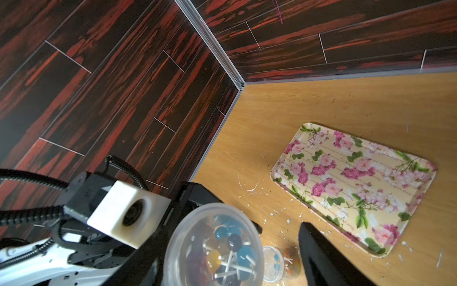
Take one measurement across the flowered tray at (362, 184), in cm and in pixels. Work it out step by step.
True size ~ 21.0 cm
Edge pixels: (326, 219), (372, 142)
Apparent size = sqrt((372 - 326)**2 + (219 - 142)**2) = 90 px
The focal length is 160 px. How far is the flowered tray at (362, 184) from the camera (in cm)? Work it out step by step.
Depth = focal length * true size / apparent size = 160 * 21.0 / 90 = 37.3 cm
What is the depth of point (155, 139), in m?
0.680
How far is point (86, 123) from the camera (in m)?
0.524
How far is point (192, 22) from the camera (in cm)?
68.5
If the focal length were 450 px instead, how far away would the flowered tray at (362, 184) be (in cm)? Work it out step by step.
Depth = focal length * true size / apparent size = 450 * 21.0 / 90 = 105.0 cm
